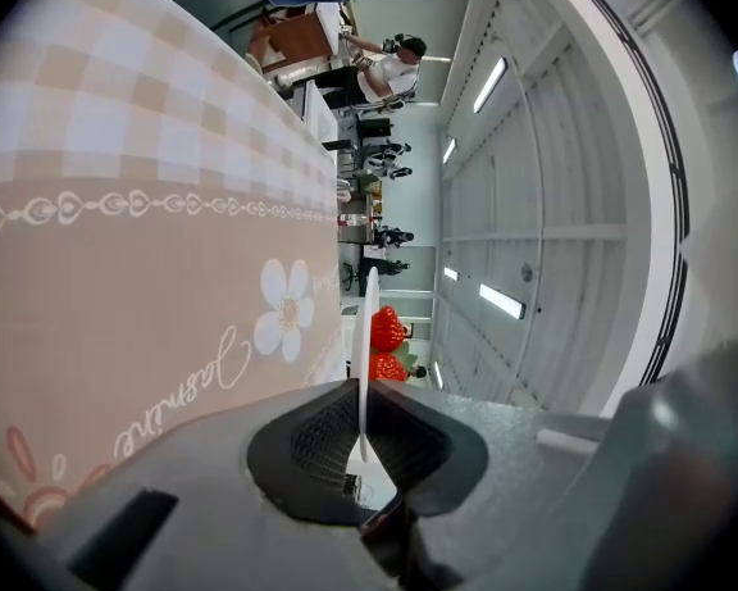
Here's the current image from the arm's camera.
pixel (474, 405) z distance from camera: 6.7 centimeters
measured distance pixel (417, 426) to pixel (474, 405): 2.4 centimeters
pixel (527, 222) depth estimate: 206.9 centimeters
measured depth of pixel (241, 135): 15.3 centimeters
